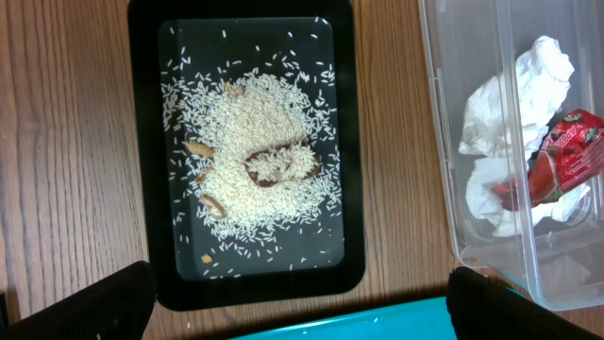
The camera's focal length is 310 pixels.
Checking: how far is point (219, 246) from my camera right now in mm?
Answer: It's roughly 298 millimeters from the lens.
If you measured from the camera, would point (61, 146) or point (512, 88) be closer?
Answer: Going with point (512, 88).
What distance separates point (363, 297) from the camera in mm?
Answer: Close to 320 millimeters.
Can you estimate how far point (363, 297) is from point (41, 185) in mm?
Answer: About 328 millimeters, straight-line.
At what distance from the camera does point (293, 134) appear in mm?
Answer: It's roughly 300 millimeters from the lens.
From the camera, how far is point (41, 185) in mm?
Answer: Close to 277 millimeters.
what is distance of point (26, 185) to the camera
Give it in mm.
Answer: Somewhere near 276 millimeters.
